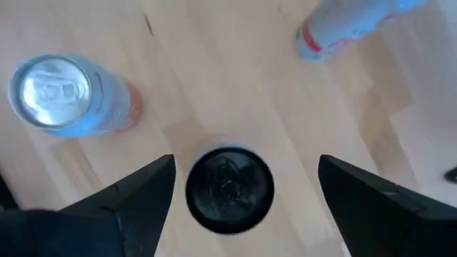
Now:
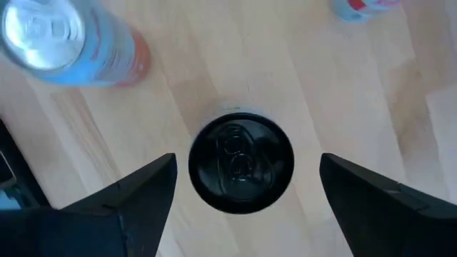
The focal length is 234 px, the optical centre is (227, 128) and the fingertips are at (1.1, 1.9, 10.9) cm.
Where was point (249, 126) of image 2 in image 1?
[234, 158]
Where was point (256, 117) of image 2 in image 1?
[239, 149]
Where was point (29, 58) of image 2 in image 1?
[41, 118]
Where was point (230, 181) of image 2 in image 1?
[222, 205]
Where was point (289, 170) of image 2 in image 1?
[271, 192]
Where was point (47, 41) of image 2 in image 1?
[58, 103]
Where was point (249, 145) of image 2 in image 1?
[235, 174]
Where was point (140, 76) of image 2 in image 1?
[134, 122]
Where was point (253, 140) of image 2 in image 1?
[238, 169]
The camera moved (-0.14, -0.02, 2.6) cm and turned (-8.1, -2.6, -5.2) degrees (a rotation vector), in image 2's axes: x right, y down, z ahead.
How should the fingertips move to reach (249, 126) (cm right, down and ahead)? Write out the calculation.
Same point in image 1: (234, 158)
Lens distortion: small
With the camera's turn undone = (234, 158) rotated by (8.1, 2.6, 5.2) degrees = (243, 126)
Shift in x = 243 − 249 = -6 px, too small to triangulate
Depth by eye ≈ 11.6 cm
Right of the camera = (x − centre x) × depth ÷ focal length = (249 − 227) × 11.6 ÷ 234 = 1.1 cm
Down from the camera = (y − centre y) × depth ÷ focal length = (126 − 128) × 11.6 ÷ 234 = -0.1 cm
From the fingertips = (right, down, depth) − fingertips = (1.1, -0.1, 11.6) − (1.1, 1.9, 10.9) = (0.0, -2.0, 0.7) cm
Between the fingers? maybe
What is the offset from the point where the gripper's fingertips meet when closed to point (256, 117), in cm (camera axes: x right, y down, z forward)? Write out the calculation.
Same point in image 1: (239, 149)
Lens distortion: small
With the camera's turn undone = (239, 149) rotated by (8.1, 2.6, 5.2) degrees = (249, 117)
Shift in x = 249 − 256 = -7 px, too small to triangulate
Depth by eye ≈ 11.6 cm
Right of the camera = (x − centre x) × depth ÷ focal length = (256 − 227) × 11.6 ÷ 234 = 1.4 cm
Down from the camera = (y − centre y) × depth ÷ focal length = (117 − 128) × 11.6 ÷ 234 = -0.5 cm
From the fingertips = (right, down, depth) − fingertips = (1.4, -0.5, 11.6) − (1.1, 1.9, 10.9) = (0.3, -2.4, 0.7) cm
Between the fingers? no
